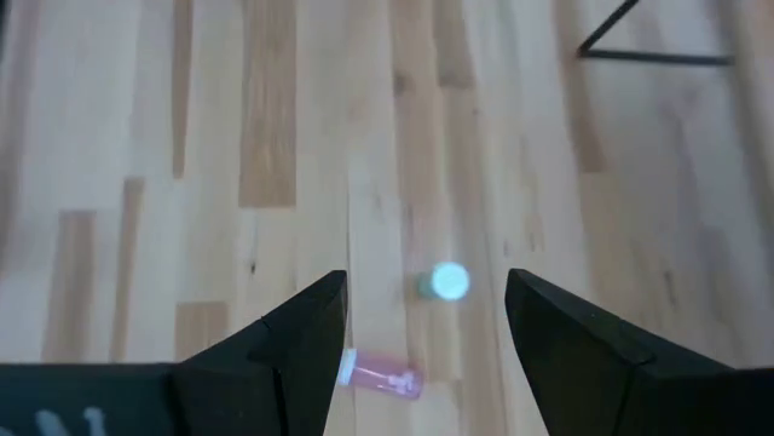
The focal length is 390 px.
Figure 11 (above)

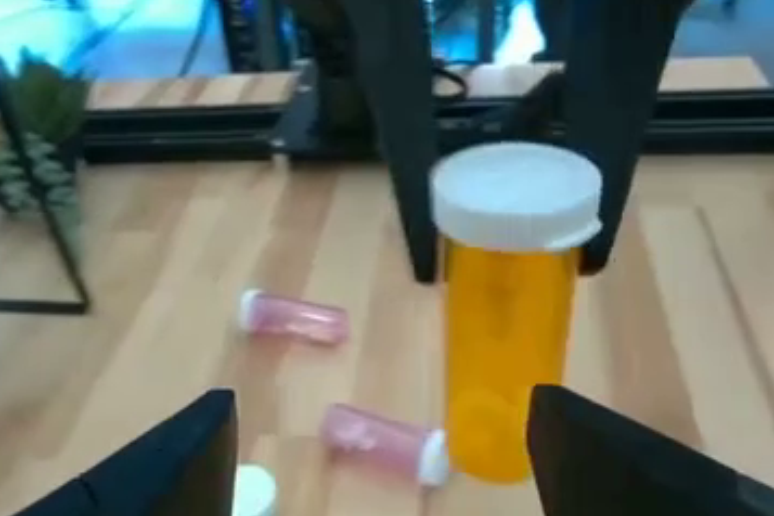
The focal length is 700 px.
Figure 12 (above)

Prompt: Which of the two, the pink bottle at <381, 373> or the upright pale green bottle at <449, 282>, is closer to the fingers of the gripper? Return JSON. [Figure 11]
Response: {"estimate": "upright pale green bottle"}

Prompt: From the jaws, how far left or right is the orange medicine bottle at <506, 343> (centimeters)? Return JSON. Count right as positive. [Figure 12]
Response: {"right_cm": 2.2}

